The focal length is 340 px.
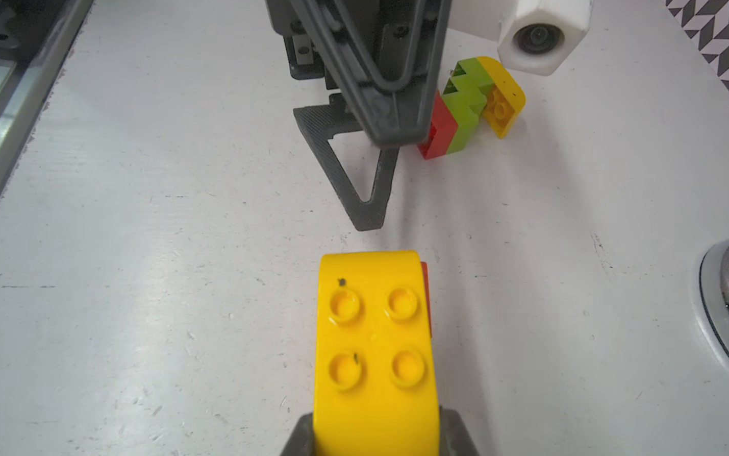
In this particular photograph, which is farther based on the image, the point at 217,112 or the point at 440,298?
the point at 217,112

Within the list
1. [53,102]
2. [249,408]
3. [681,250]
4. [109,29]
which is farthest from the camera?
[681,250]

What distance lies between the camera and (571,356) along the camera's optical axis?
0.238m

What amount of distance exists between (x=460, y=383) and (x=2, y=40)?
384 millimetres

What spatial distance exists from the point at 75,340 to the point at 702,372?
406 mm

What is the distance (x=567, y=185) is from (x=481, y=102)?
4.26 inches

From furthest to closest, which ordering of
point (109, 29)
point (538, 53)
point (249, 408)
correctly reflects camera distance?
point (109, 29) → point (249, 408) → point (538, 53)

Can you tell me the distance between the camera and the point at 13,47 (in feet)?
0.764

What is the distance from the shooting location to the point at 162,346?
0.597 ft

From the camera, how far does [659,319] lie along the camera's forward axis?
0.890ft

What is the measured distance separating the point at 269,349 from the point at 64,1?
326 mm

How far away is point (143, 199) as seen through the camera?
0.715 ft

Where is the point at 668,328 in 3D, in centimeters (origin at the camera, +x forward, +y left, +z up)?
(26.9, -22.7, -7.0)

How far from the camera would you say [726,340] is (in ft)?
0.846

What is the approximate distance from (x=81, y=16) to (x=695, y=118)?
2.185 ft

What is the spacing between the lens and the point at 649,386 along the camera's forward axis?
241mm

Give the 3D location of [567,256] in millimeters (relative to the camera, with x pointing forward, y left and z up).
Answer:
(278, -158, -21)

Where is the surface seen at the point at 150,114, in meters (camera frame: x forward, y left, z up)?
(0.250, 0.162, 0.080)

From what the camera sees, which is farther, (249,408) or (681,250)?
(681,250)

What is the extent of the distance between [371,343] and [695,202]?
419mm

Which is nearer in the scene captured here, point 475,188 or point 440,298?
point 440,298

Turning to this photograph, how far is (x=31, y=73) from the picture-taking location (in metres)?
0.239

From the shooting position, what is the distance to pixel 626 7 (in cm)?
56.3
